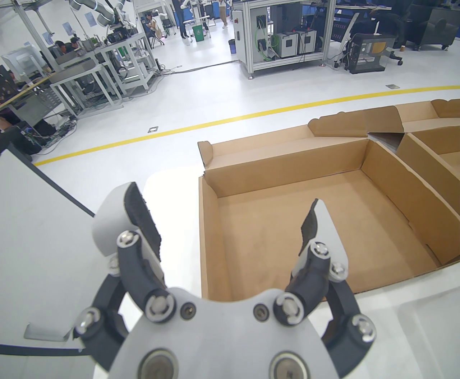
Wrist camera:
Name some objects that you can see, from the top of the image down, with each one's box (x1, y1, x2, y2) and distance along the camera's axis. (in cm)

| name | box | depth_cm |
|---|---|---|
| white metal workbench | [233, 0, 336, 79] | 203.9 |
| black office chair | [162, 19, 176, 35] | 547.8 |
| green trash bin | [192, 25, 204, 42] | 500.8 |
| dark blue trash bin | [228, 39, 236, 54] | 369.6 |
| open cardboard box | [198, 125, 460, 301] | 33.9 |

